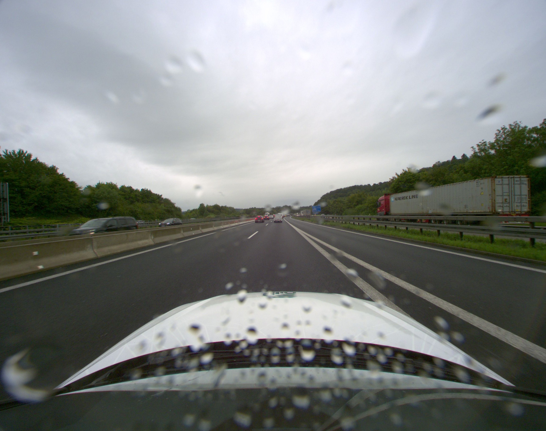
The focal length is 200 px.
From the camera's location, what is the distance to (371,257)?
23.0 feet

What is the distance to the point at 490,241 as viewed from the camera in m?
8.56

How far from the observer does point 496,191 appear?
45.0ft

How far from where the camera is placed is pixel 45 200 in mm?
40066

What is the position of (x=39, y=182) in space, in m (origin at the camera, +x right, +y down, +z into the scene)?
(-45.17, -6.03, 38.88)

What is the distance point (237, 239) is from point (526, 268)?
12.1 m

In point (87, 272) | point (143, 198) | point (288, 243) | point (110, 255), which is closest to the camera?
point (87, 272)

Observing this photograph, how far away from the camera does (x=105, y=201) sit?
4922 cm

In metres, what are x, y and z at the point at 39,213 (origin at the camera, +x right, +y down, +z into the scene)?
(-46.13, -0.16, 39.71)

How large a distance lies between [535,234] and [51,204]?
64.7 metres

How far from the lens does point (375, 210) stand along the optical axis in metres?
54.7

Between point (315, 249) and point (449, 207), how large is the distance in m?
15.8

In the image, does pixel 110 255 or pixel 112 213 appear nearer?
pixel 110 255

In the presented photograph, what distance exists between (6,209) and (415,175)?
6558cm

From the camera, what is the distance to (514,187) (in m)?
13.1

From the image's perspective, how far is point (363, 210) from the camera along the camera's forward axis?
201ft

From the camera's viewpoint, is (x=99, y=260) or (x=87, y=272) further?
(x=99, y=260)

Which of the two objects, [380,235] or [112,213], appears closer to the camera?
[380,235]

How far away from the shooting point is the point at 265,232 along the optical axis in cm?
1853

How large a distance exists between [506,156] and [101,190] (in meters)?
84.4

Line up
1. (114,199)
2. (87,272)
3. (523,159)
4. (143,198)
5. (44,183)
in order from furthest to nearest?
(143,198) > (114,199) > (44,183) > (523,159) > (87,272)

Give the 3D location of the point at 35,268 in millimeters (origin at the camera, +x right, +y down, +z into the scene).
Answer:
(-6861, 1532, 5815)

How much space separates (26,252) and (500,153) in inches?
2174
